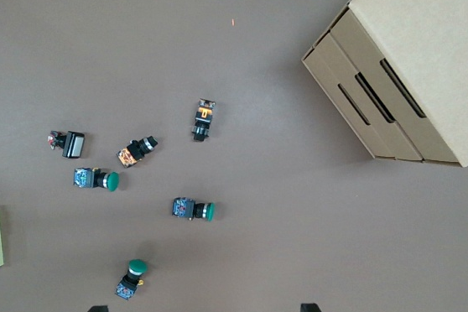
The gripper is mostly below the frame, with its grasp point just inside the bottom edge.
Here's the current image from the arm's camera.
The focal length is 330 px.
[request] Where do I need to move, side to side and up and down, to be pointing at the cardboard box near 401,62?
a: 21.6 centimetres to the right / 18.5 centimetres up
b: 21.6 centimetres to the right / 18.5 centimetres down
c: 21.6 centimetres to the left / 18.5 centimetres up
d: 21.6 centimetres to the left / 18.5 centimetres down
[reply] a
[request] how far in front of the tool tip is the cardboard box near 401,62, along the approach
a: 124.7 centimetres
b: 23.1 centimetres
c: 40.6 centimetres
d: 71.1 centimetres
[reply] b
